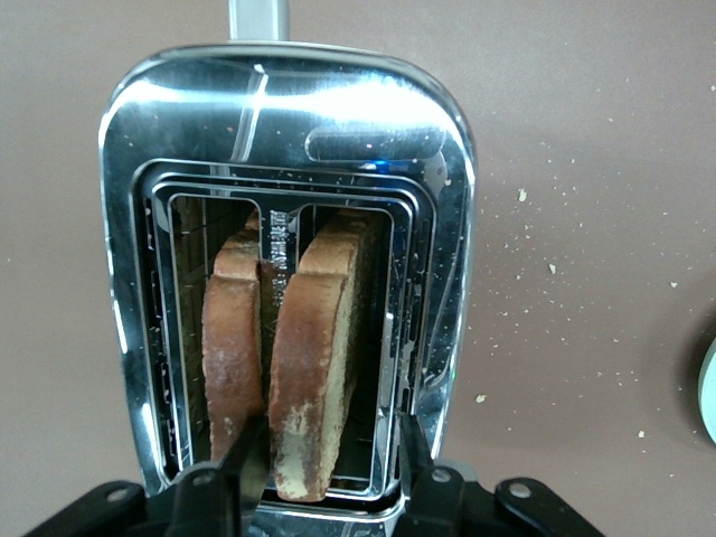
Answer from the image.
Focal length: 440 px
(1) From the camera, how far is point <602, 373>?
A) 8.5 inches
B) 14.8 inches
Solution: B)
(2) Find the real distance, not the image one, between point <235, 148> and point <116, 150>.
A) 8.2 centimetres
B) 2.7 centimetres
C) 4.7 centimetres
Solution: C)
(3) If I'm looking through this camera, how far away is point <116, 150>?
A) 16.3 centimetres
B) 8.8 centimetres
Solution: A)
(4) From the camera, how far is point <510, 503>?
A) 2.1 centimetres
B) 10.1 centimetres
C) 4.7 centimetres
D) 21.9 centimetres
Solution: B)
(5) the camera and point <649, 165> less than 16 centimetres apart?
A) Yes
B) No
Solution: B)
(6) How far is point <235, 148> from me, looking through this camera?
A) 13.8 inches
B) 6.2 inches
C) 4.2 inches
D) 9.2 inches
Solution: B)
